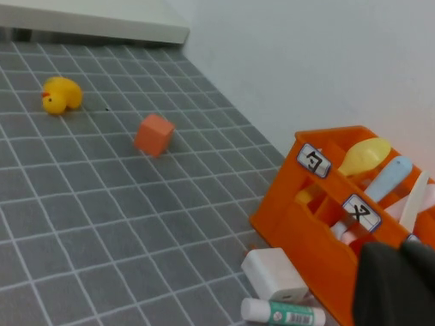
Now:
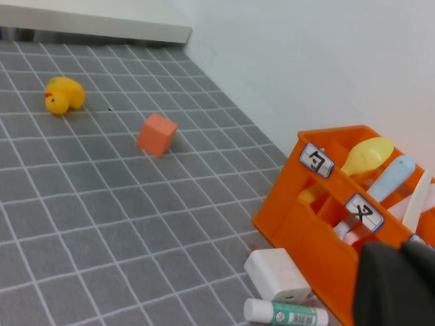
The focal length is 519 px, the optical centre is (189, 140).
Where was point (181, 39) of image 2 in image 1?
[179, 39]
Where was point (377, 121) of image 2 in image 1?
[373, 122]
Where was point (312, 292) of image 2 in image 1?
[309, 292]
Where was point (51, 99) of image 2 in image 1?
[49, 98]
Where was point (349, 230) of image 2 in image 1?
[346, 230]
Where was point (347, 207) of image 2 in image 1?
[345, 207]
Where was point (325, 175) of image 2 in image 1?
[322, 175]
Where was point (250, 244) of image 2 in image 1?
[248, 244]
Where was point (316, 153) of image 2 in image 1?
[313, 154]
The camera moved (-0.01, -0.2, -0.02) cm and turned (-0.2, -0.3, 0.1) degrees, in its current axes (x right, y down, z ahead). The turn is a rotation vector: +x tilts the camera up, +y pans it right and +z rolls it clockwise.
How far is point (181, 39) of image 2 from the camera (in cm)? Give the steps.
Match in image 1: (179, 39)
Lens distortion: small
With the camera's turn undone = (179, 39) rotated by (0.2, 0.3, -0.1) degrees = (182, 37)
Shift in y = 37 - 39 = -2 px, too small to triangulate
Depth ≈ 96.7 cm
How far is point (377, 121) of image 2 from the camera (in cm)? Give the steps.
Match in image 1: (373, 122)
Lens distortion: small
With the camera's turn undone = (373, 122) rotated by (0.2, 0.3, -0.1) degrees = (376, 120)
Shift in x = 376 - 377 = -1 px, too small to triangulate
Depth ≈ 65.7 cm
